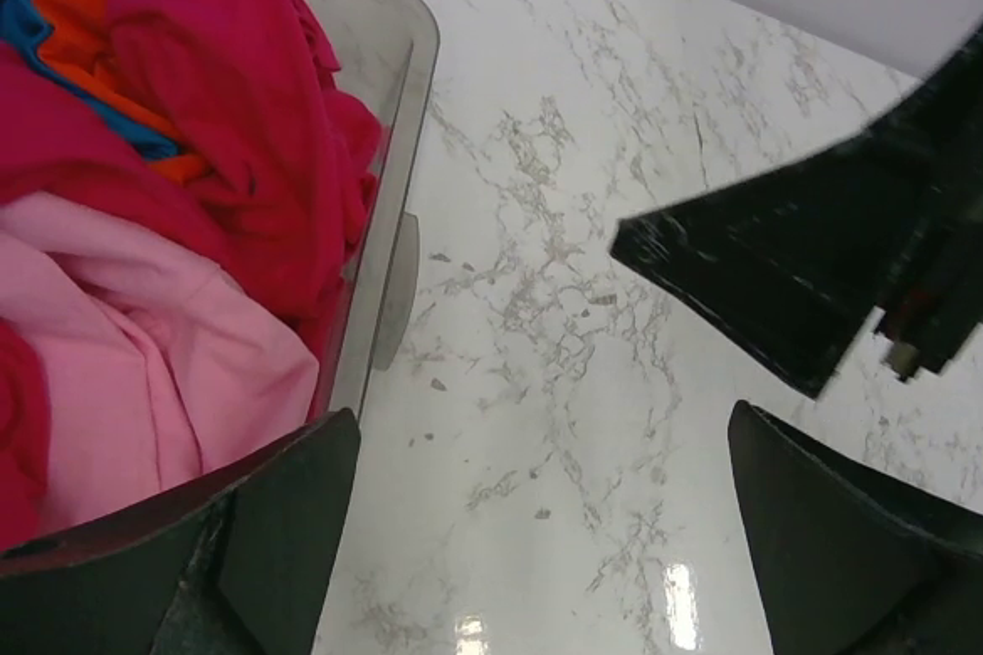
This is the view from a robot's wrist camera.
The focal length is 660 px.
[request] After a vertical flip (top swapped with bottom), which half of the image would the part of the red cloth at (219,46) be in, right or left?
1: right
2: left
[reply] 2
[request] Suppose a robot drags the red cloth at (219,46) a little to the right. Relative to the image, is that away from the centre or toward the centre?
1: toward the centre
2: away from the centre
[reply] 1
